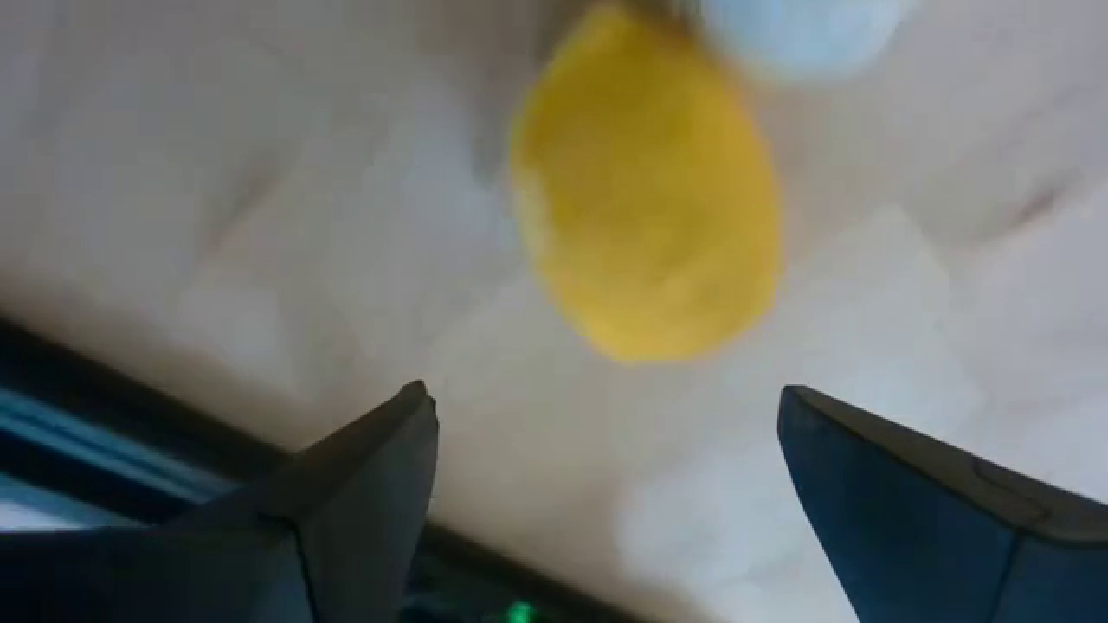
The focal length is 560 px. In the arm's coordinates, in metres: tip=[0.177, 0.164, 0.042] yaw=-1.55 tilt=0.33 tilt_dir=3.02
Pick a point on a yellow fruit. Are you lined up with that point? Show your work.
Yellow fruit: pixel (644, 187)
Going straight down, the gripper lands at: (610, 364)
Gap right in the image ≈ 0.003 m
Gap up in the image ≈ 0.043 m
Image right, in the arm's axes = (cos(yaw), sin(yaw)) = (cos(-1.55), sin(-1.55)) = (0.021, -1.000)
Image up, in the arm's axes = (-sin(yaw), cos(yaw)) = (1.000, 0.021)
Move = gap right · image right + gap up · image up = 0.003 · (0.021, -1.000) + 0.043 · (1.000, 0.021) = (0.043, -0.002) m
Goal = tip + move = (0.177, 0.164) + (0.043, -0.002) = (0.220, 0.162) m
Length of the move = √(0.043² + (-0.002)²) = 0.043 m
Lined up (within 0.02 m)? 0.043 ≥ 0.02, so no
